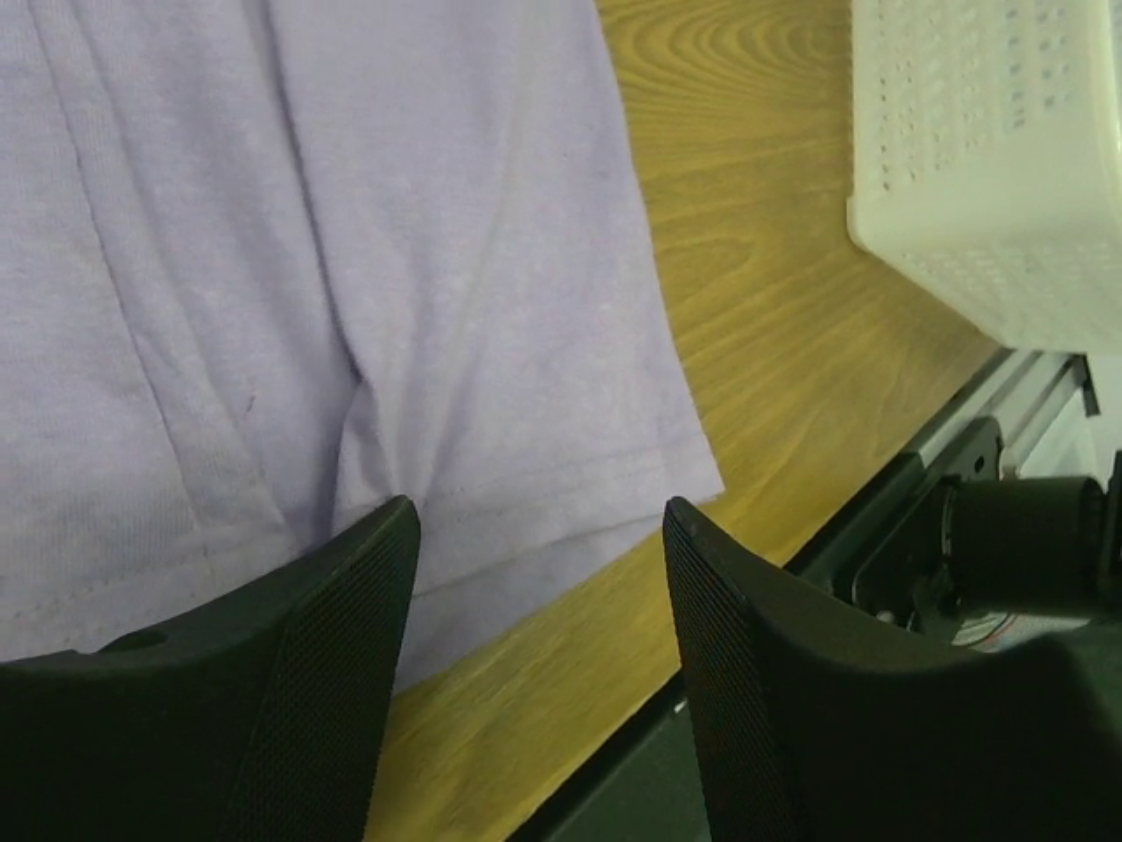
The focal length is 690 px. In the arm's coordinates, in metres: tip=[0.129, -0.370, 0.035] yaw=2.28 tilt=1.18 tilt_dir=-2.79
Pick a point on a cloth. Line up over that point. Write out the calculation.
Cloth: at (328, 264)
Going straight down, the gripper lands at: (474, 519)
Error right in the image ~ -0.040 m
Error up in the image ~ 0.054 m
Image right, in the arm's axes = (cos(yaw), sin(yaw)) = (cos(2.28), sin(2.28)) = (-0.651, 0.759)
Image up, in the arm's axes = (-sin(yaw), cos(yaw)) = (-0.759, -0.651)
Move = error right * image right + error up * image up = -0.040 * (-0.651, 0.759) + 0.054 * (-0.759, -0.651) = (-0.015, -0.066) m
Goal = tip + move = (0.129, -0.370) + (-0.015, -0.066) = (0.114, -0.436) m
Distance to move = sqrt((-0.015)**2 + (-0.066)**2) = 0.068 m
Lined up to begin with (within 0.02 m)? 0.068 >= 0.02, so no
